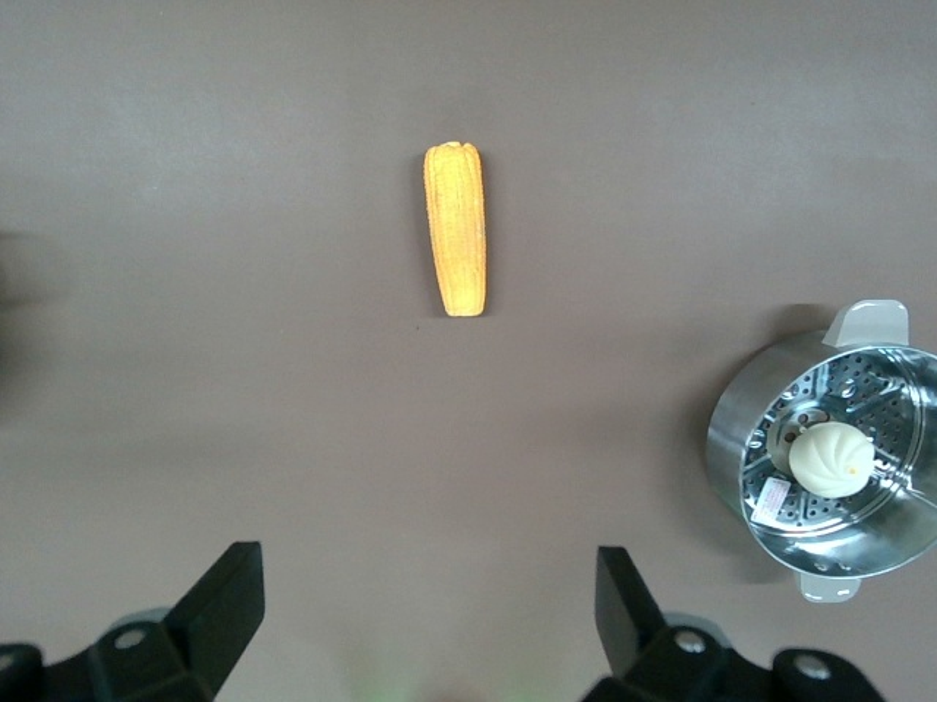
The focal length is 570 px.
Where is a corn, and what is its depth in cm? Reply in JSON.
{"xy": [450, 164], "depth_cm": 48.3}
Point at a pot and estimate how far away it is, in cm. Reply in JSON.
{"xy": [857, 373], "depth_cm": 58.6}
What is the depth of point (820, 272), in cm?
56.0
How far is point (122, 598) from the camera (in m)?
0.626
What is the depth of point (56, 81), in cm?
49.8
